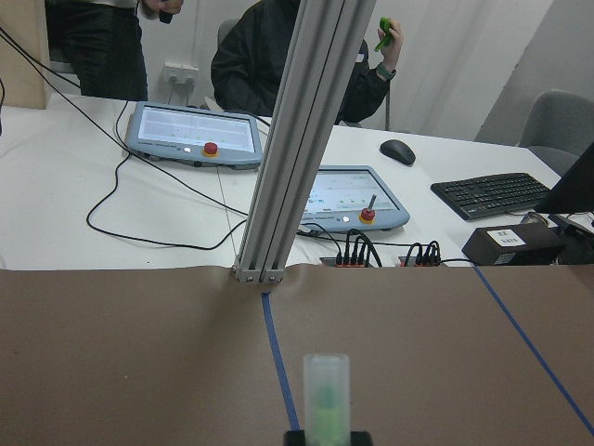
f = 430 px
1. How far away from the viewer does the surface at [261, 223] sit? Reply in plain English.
528 mm or so.
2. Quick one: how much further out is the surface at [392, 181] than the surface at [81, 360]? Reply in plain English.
Around 682 mm, I think.
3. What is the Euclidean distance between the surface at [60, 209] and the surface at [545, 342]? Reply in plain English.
They're about 830 mm apart.
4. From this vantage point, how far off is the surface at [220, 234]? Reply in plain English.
814 mm.
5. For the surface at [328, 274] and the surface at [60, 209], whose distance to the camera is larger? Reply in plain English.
The surface at [60, 209] sits farther back.
